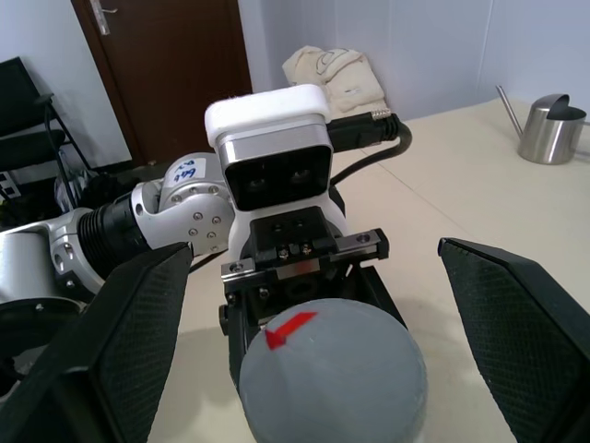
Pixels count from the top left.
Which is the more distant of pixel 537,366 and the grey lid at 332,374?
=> The grey lid at 332,374.
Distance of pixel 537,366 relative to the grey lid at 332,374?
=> About 44 millimeters.
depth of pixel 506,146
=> About 625 millimeters.
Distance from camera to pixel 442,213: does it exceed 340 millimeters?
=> Yes.
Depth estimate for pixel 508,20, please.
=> About 761 millimeters.
